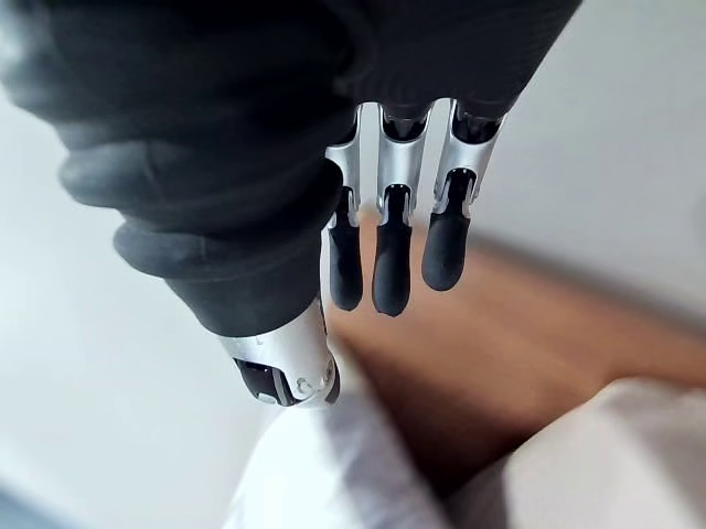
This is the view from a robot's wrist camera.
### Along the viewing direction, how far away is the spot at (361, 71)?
0.061 metres.

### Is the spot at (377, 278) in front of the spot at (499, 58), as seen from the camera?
No.

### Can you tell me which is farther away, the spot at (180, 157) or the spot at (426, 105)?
The spot at (426, 105).

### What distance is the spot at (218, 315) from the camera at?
0.079 metres.

